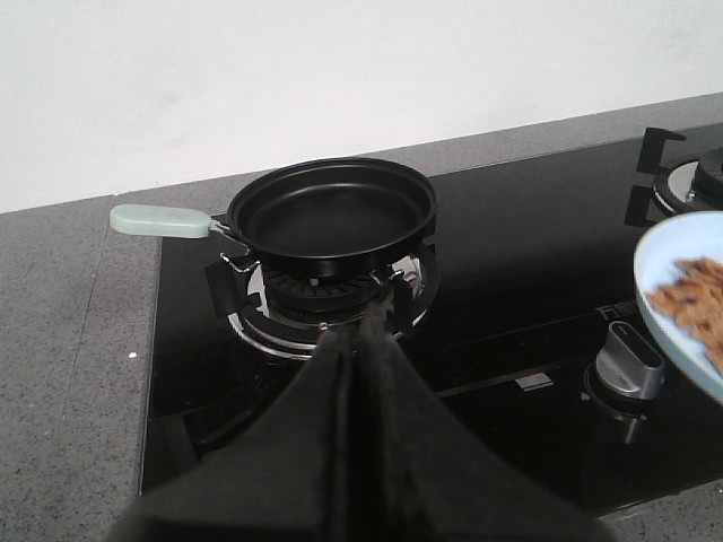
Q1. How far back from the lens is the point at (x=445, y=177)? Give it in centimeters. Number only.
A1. 64.9

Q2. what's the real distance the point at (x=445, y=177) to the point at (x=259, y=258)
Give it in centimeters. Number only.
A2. 32.0

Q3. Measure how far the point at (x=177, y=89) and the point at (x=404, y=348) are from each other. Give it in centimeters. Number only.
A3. 40.0

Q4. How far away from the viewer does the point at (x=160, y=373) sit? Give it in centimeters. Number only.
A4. 41.5

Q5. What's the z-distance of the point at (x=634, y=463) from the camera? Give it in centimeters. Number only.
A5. 32.9

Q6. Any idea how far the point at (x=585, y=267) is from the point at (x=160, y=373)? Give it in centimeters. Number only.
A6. 36.1

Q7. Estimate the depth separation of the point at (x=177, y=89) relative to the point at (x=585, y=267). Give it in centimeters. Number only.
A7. 13.4

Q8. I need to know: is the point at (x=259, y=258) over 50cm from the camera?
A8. No.

